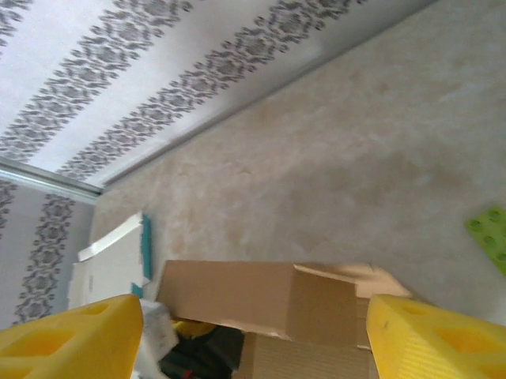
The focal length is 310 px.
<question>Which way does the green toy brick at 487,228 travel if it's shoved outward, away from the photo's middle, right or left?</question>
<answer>Right</answer>
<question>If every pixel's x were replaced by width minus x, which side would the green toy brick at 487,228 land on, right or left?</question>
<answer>Left</answer>
